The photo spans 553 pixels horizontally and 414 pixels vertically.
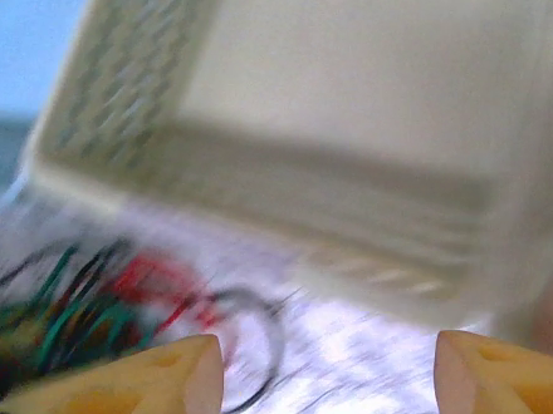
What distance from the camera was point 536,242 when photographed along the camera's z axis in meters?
0.21

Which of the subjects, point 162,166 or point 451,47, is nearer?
point 451,47

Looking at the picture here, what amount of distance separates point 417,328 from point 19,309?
0.21 metres

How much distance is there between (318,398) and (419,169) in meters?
0.12

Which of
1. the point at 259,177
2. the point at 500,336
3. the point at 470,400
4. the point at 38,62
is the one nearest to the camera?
the point at 470,400

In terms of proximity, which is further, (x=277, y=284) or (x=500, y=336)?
(x=277, y=284)

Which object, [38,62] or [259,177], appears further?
[38,62]

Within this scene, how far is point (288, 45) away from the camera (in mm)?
282

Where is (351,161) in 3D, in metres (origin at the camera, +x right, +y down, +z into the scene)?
(0.039, -0.024, 0.254)

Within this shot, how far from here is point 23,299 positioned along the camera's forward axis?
0.34m

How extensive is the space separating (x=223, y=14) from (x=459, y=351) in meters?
0.28

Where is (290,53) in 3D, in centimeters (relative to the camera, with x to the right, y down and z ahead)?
(0.9, -9.0, 28.0)

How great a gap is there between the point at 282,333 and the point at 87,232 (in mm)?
147

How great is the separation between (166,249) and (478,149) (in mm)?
182

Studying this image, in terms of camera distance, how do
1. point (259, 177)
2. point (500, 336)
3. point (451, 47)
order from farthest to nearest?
point (259, 177), point (451, 47), point (500, 336)

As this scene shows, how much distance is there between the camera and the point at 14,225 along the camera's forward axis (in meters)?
0.35

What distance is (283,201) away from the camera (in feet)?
0.88

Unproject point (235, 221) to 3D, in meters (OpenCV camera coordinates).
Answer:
(-0.022, 0.008, 0.279)

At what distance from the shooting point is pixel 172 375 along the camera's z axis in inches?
3.05

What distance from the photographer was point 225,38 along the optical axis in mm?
302

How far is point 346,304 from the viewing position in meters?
0.24

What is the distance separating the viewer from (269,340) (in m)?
0.26

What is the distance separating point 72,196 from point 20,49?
8.88 inches
